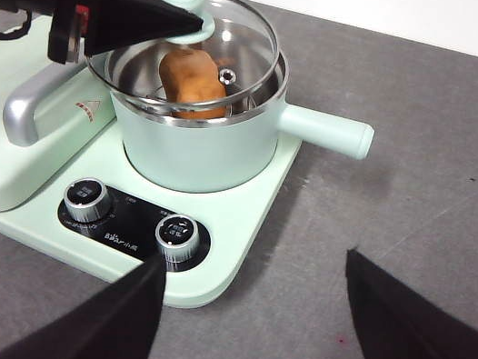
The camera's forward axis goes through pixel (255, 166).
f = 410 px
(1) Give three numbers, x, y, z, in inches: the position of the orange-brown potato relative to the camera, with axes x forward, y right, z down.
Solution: (13.9, -2.3, -3.2)
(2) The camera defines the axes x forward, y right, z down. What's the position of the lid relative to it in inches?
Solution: (15.5, -0.5, -4.6)
